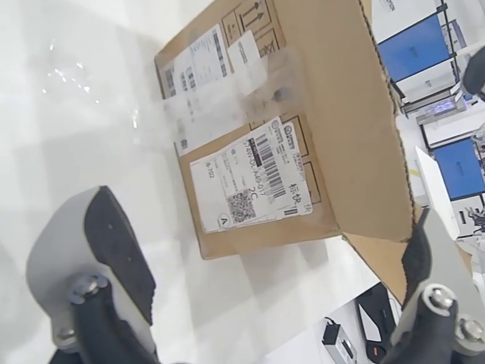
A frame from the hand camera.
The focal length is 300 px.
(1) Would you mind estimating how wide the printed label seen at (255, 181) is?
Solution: around 7.7 centimetres
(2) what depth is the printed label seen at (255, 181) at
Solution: around 26.4 centimetres
